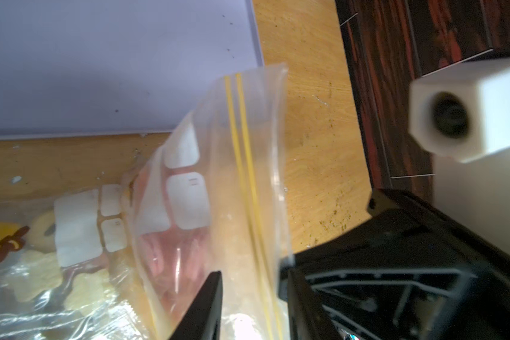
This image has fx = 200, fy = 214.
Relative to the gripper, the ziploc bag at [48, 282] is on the left.
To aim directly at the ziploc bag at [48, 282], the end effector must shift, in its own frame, down.
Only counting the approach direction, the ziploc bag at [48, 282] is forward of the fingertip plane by 3.1 cm.
